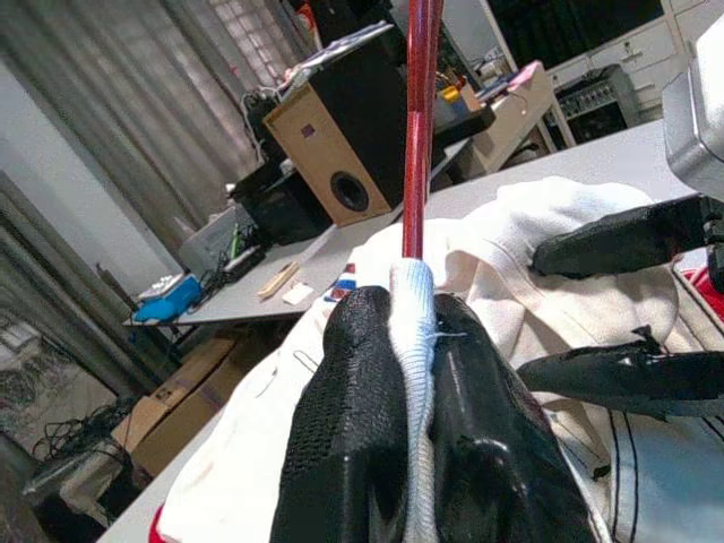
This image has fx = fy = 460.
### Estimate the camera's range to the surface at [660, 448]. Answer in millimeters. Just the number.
174

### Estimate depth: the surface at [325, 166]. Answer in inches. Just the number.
43.8

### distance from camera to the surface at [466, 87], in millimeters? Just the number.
1370

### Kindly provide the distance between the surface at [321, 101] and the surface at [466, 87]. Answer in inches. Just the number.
23.3

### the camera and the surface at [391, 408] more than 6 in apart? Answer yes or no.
No

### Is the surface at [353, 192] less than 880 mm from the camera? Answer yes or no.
No

